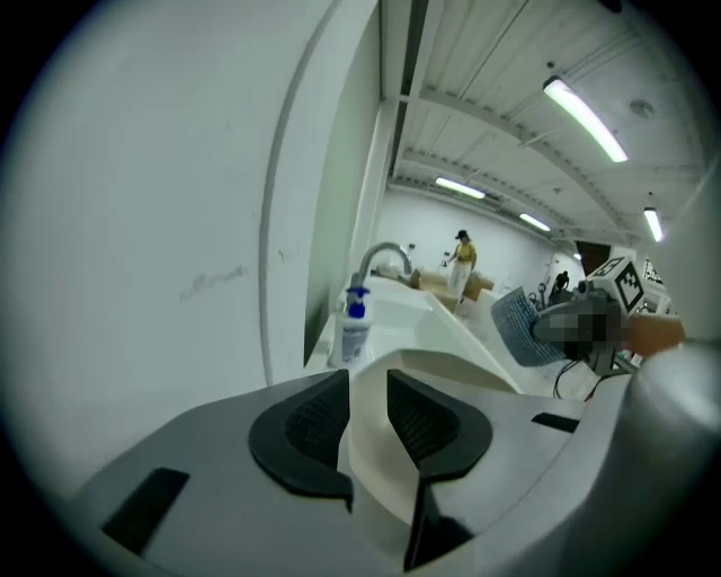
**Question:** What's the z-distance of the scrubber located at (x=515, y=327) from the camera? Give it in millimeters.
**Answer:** Approximately 194 millimeters.

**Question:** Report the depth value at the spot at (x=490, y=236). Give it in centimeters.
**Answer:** Approximately 373.0 centimeters.

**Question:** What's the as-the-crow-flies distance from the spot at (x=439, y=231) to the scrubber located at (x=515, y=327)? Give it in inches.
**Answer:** Approximately 164.5 inches.

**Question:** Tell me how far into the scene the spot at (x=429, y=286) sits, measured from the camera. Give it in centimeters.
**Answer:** Approximately 247.8 centimeters.

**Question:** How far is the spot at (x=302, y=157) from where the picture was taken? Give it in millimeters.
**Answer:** Approximately 121 millimeters.

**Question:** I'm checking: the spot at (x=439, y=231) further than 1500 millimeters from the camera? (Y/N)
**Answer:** Y.

